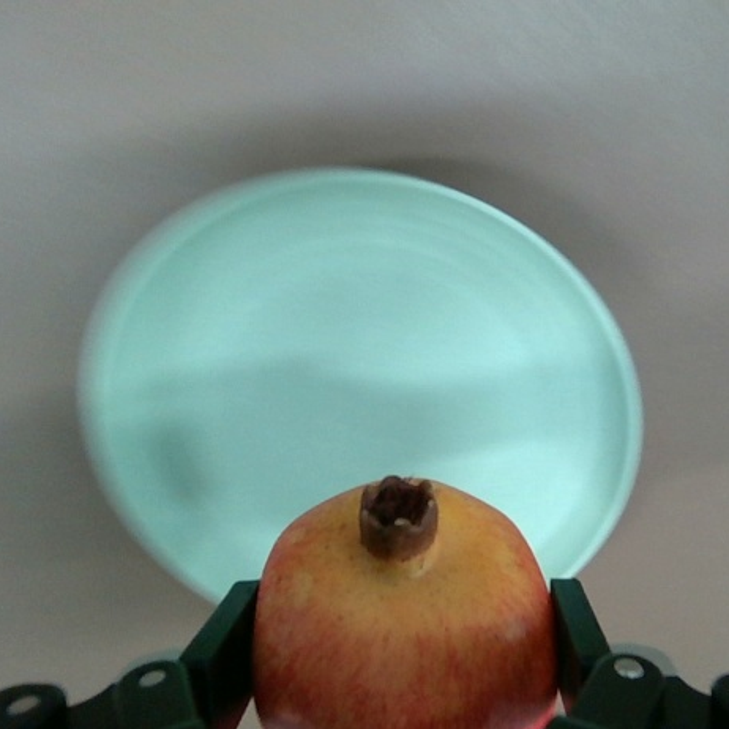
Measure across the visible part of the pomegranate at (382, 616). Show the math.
Physical size ≈ 6.4 cm
Opposite edges: (256, 616), (551, 616)
Size in the image = 551 - 256 = 295 px
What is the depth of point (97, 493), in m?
0.295
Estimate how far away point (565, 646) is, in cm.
12.8
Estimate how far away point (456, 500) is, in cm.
14.4
